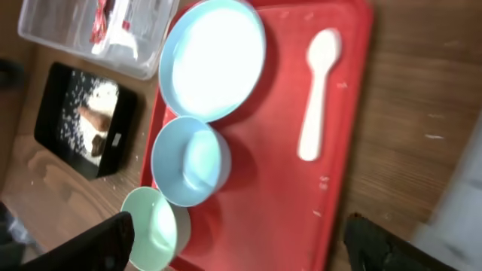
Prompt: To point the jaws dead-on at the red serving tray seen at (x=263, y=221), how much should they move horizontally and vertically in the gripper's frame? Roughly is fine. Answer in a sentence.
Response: To center the red serving tray seen at (x=263, y=221) on the tool axis, the gripper moves 0.03 meters to the right and 0.16 meters down.

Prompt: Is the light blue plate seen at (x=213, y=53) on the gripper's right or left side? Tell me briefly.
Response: Hmm, left.

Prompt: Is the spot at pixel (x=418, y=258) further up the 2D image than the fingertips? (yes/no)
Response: No.

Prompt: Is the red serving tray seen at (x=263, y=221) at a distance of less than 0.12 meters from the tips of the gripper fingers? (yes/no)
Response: no

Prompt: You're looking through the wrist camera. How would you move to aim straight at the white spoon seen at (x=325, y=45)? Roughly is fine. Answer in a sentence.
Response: Move 0.10 meters to the right and 0.05 meters up to align with the white spoon.

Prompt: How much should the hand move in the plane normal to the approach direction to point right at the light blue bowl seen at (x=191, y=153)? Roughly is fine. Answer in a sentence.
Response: To line the gripper up with the light blue bowl seen at (x=191, y=153) in its own frame, it should move 0.07 meters to the left and 0.11 meters down.

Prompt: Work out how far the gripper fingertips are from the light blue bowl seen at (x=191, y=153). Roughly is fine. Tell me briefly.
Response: 0.29 meters from the fingertips.

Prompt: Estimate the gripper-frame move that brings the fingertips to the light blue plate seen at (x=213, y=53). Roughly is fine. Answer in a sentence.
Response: In the end effector's own frame, reaching the light blue plate seen at (x=213, y=53) takes a move of 0.04 meters to the left, 0.03 meters up and 0.31 meters forward.

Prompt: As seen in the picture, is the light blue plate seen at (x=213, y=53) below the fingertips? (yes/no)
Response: No.

